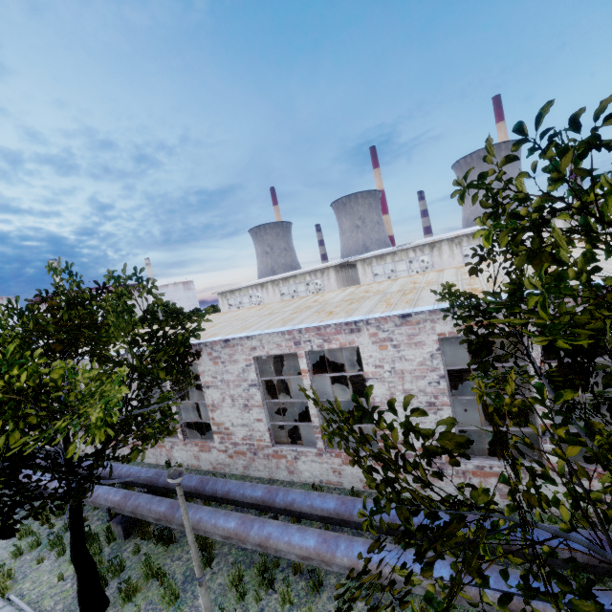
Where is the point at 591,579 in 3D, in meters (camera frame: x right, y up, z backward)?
(2.53, -2.43, -2.71)

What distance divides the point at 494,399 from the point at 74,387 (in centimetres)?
609

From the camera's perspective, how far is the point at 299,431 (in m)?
13.3

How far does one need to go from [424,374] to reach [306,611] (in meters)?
5.36

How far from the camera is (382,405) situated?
8320 millimetres

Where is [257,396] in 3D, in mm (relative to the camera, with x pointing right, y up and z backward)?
(-1614, -3020, -10227)

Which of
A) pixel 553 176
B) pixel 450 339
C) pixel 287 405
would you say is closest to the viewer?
pixel 553 176

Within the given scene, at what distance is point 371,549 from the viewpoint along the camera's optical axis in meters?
2.31

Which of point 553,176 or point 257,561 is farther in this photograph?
point 257,561

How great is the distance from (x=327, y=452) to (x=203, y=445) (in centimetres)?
530

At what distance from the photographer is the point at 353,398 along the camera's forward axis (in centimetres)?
260

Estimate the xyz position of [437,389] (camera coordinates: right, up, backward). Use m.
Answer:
(3.27, -2.08, -7.61)

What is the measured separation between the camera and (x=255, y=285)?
121 ft

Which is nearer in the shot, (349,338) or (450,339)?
(349,338)

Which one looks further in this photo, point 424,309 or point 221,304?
point 221,304

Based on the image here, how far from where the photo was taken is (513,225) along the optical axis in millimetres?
2754

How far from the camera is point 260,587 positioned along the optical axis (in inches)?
259

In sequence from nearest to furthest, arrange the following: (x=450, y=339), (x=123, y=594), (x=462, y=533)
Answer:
1. (x=462, y=533)
2. (x=123, y=594)
3. (x=450, y=339)

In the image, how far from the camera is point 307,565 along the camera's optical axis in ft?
22.6

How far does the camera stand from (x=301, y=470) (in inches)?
388

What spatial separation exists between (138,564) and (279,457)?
14.6ft

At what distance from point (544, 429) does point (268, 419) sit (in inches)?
348

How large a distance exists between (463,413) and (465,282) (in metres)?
5.88
